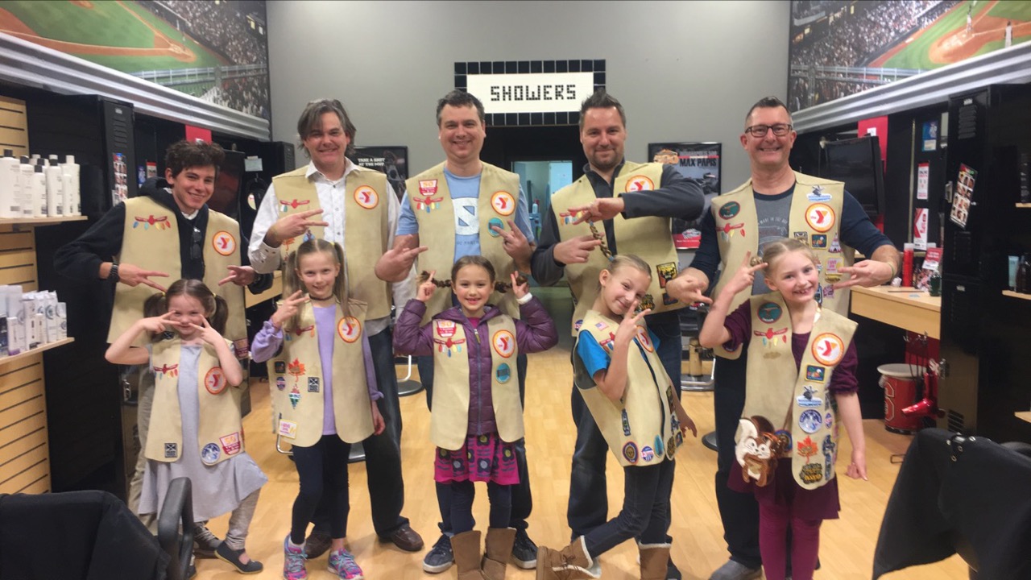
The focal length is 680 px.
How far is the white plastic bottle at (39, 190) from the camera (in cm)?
277.9
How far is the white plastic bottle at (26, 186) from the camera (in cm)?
271.3
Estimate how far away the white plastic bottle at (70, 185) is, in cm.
301.0
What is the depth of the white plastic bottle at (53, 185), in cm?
288.1
